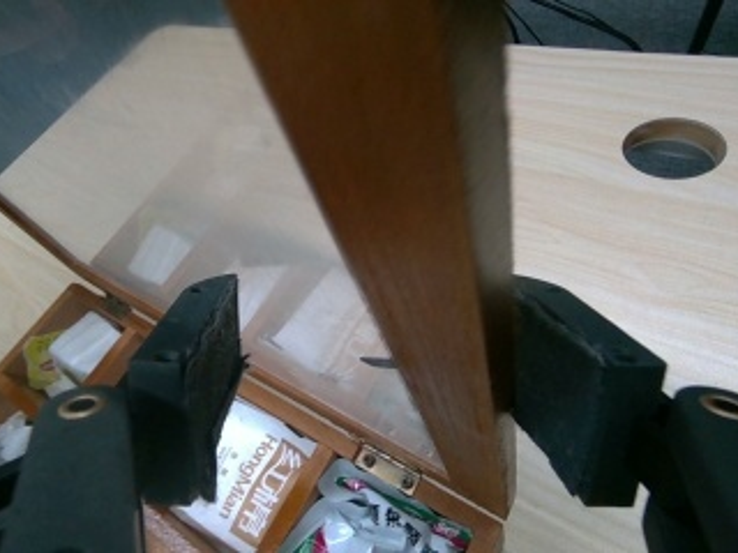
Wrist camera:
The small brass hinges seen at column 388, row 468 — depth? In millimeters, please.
Estimated at 183 mm.
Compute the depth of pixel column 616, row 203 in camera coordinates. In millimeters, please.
289 mm, roughly.
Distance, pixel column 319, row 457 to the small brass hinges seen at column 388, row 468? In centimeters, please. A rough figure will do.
3 cm
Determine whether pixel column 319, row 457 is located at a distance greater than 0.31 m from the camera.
No
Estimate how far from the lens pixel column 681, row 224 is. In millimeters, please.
Approximately 273 mm.
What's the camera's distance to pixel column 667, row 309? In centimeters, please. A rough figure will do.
25 cm or so.
